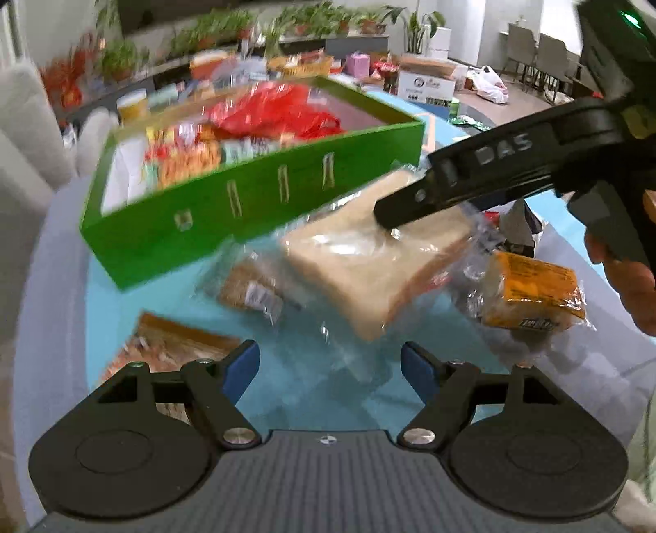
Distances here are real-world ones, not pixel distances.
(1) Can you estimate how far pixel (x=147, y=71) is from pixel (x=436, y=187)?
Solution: Somewhere around 227.1 cm.
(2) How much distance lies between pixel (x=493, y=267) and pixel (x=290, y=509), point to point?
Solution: Straight line: 18.2 cm.
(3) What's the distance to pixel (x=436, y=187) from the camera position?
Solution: About 10.5 cm from the camera.
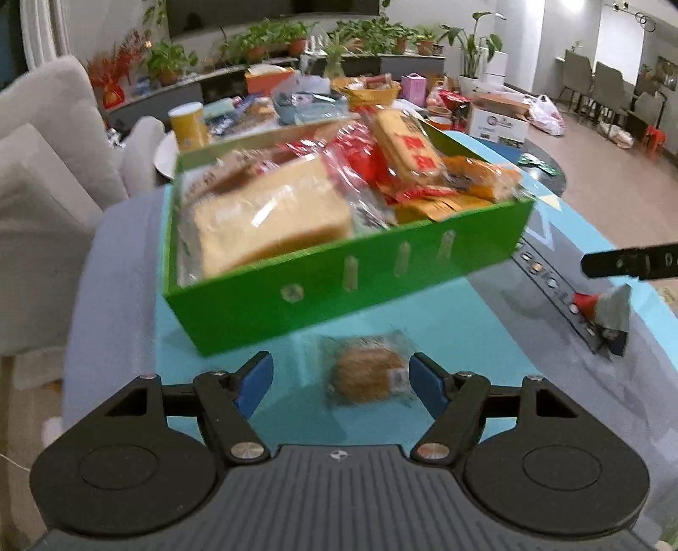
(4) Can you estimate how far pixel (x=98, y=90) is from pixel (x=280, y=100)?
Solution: Somewhere around 169.1 cm.
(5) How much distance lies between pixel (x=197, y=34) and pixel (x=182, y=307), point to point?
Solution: Straight line: 229.9 cm.
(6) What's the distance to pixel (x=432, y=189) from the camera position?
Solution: About 22.0 cm from the camera.
